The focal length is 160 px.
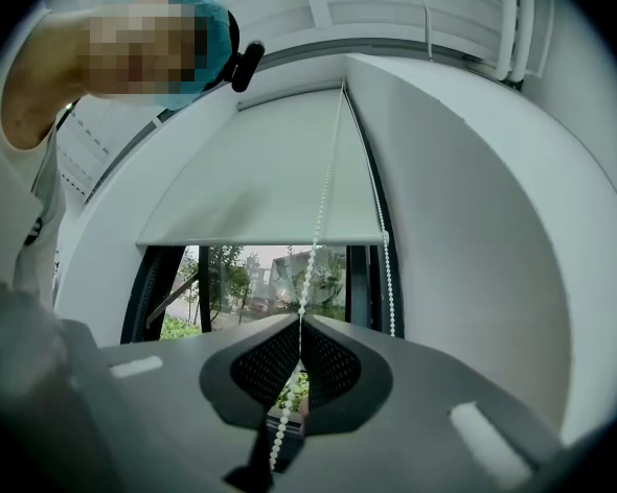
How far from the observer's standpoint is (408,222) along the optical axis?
21.3cm

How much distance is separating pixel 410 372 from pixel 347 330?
0.04 meters

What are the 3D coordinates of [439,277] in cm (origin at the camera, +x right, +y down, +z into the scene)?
(13.3, 3.2, 13.3)

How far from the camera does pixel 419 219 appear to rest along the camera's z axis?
17.6 cm

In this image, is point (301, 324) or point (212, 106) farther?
point (212, 106)

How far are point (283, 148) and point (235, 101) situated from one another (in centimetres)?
90.8

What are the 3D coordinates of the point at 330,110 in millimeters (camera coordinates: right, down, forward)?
(99, -577, 539)

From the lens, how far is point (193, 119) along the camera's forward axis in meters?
0.56

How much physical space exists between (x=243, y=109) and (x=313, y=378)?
1332 mm

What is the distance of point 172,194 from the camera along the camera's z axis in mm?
452

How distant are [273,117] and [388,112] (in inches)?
23.79

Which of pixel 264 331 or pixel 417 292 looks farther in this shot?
pixel 417 292

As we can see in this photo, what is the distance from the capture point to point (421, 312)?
0.17m

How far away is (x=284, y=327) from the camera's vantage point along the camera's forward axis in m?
0.09

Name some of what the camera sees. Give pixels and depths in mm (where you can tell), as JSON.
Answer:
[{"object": "chain", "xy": [318, 212]}, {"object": "roller blind", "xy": [267, 174], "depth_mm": 379}, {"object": "window", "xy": [252, 280]}]

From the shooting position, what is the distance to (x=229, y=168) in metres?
0.43

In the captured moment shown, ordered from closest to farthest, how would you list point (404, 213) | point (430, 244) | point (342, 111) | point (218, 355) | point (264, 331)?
point (218, 355), point (264, 331), point (430, 244), point (404, 213), point (342, 111)

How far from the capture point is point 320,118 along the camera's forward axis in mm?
506
